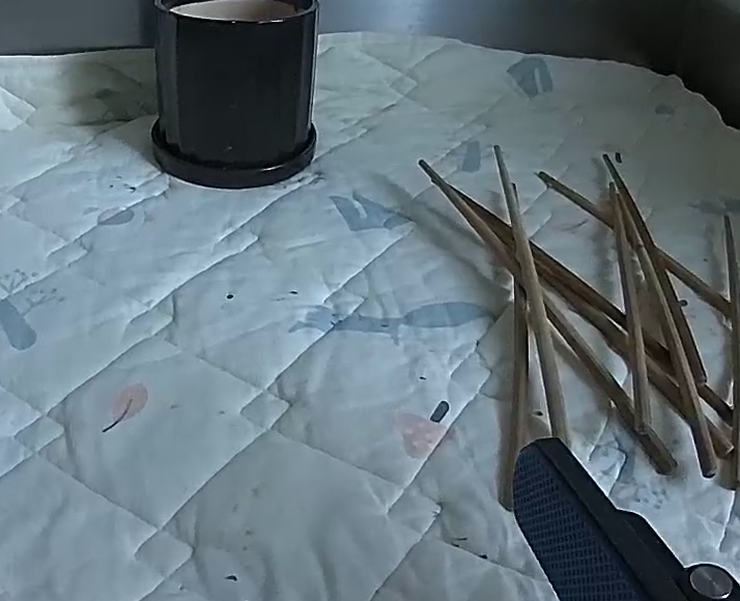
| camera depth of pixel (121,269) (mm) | 320 |
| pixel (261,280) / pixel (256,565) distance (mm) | 158 |
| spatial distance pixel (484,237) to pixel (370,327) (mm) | 100 |
